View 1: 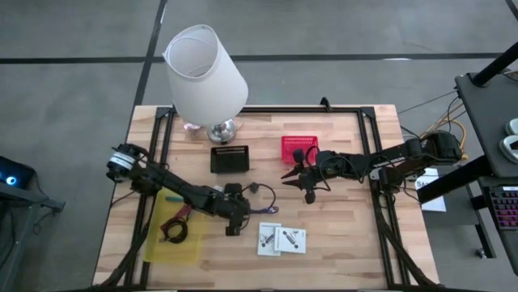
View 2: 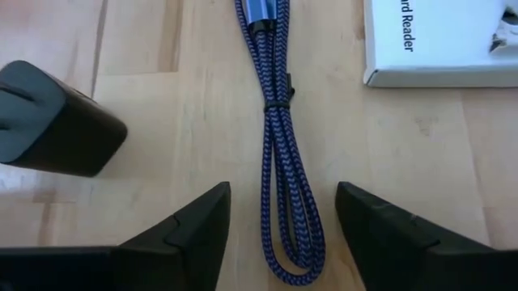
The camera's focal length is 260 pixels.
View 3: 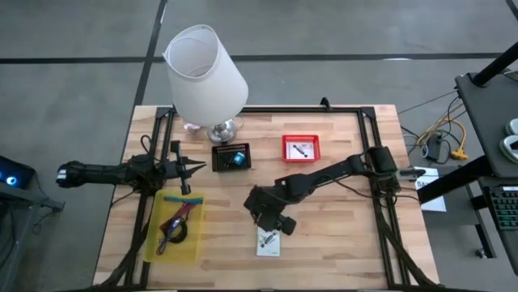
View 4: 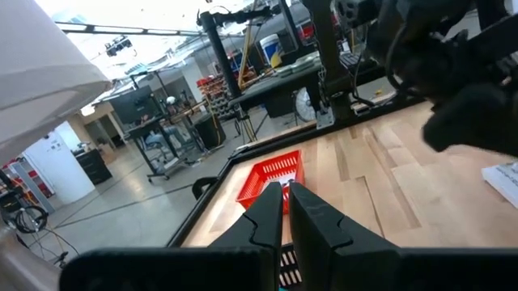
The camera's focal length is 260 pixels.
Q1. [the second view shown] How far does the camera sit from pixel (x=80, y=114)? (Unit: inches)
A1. ~3.8 inches

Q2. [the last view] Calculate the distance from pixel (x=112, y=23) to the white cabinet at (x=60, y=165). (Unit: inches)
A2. ~88.9 inches

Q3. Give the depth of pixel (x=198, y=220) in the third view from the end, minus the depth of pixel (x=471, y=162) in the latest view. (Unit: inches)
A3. -9.4 inches

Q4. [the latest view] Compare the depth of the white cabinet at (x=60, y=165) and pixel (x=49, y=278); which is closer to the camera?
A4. Pixel (x=49, y=278)

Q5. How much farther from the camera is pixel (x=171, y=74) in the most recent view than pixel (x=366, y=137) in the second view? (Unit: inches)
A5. 160.3 inches

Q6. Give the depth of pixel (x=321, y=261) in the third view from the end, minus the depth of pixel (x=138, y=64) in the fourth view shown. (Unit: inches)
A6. -158.8 inches

